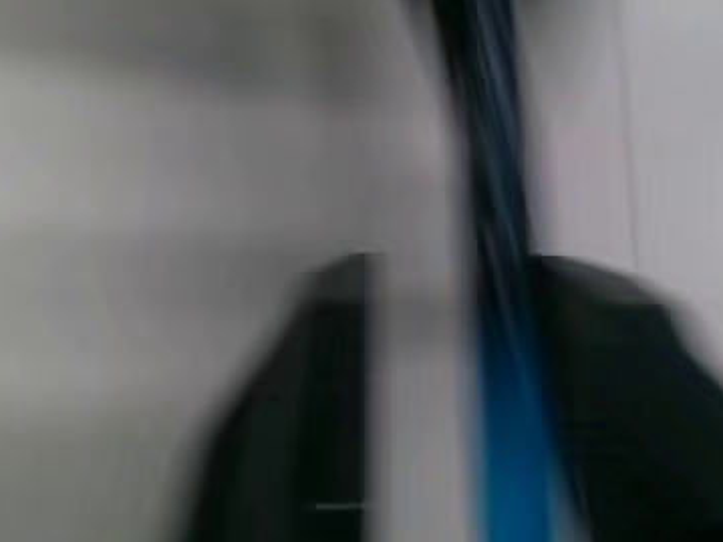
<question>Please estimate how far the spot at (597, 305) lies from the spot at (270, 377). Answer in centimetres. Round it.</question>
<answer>3 centimetres.</answer>
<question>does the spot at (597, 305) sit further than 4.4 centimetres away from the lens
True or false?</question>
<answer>True.</answer>
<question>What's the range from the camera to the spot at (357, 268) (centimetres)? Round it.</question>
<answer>10 centimetres.</answer>
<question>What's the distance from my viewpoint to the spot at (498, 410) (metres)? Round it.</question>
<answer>0.09 metres.</answer>
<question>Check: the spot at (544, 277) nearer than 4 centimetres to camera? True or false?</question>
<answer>False.</answer>
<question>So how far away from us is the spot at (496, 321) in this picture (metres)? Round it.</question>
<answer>0.09 metres.</answer>
